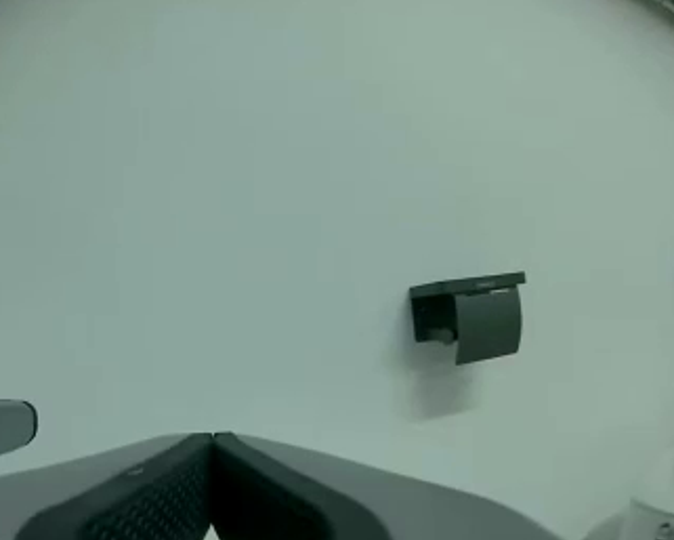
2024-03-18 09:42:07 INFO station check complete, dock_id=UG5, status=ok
Could you estimate how far point column 244, row 370 is from the camera? Tell me briefly.
Answer:
About 20.1 inches from the camera.
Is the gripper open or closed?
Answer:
It looks closed.
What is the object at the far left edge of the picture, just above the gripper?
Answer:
It is a grey, rounded end of something that is mostly out of view, so I can't tell what it is.
Compare point column 496, row 450 with the dark paper holder located at column 469, row 318: which one is closer to the camera? Tell me briefly.
Answer:
It's the dark paper holder located at column 469, row 318.
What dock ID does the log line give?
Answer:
The dock ID in the log line is UG5.
I want to know how far the dark paper holder located at column 469, row 318 is from point column 244, row 370. Tell me briefly.
Answer:
Approximately 14.7 inches.
Point column 152, row 303 and point column 234, row 34: distance? Tell me briefly.
Answer:
Somewhere around 25.2 inches.
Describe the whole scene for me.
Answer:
The camera faces a plain, pale greenish wall with a dark toilet paper holder mounted on it, right of centre. The gripper's dark fingers reach in from the bottom, and parts of other pale or grey objects show at the lower left and lower right edges.
